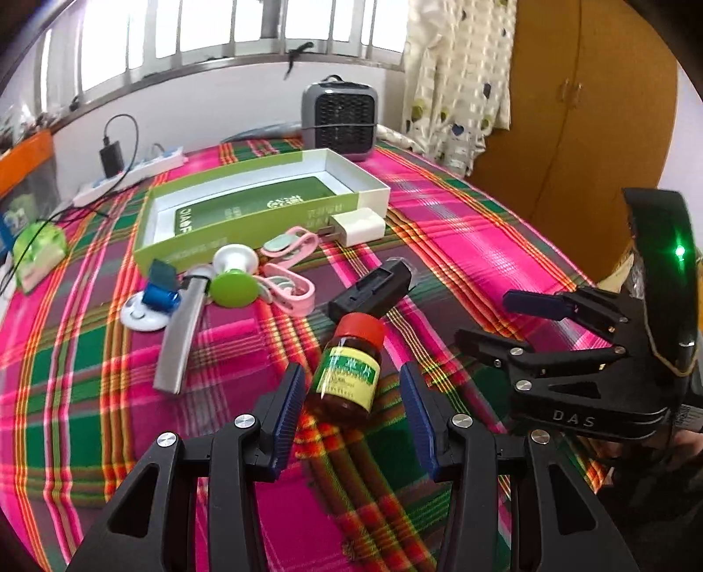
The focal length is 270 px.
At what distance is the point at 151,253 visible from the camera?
0.17 meters

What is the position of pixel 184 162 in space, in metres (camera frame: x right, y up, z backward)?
(-0.321, 0.265, -0.403)

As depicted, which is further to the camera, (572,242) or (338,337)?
(572,242)

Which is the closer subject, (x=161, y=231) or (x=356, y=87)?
(x=161, y=231)

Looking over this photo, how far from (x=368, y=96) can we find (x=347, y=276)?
30.6 cm

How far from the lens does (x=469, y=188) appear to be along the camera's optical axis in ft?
1.22

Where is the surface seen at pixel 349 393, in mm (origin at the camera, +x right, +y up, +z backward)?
(0, -40, -111)

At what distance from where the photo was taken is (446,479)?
63mm

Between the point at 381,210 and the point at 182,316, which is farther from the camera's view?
the point at 381,210

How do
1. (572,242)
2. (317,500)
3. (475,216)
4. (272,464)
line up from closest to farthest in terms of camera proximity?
(272,464), (317,500), (475,216), (572,242)

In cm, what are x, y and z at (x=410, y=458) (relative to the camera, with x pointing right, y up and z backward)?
(3.0, -8.1, -11.8)

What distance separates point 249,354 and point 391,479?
0.11 meters

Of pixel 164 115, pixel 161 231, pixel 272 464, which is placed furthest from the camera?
pixel 164 115

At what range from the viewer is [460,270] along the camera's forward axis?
22.4 centimetres

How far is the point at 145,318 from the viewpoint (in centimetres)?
14.0

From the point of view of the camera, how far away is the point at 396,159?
0.44m

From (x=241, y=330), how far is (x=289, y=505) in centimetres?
11.0

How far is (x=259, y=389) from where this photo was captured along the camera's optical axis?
0.455ft

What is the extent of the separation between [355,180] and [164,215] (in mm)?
234

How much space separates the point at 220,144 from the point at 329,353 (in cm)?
58.5

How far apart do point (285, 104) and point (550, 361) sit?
79.4 centimetres

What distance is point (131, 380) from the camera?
0.13 metres

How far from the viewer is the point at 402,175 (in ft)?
1.23
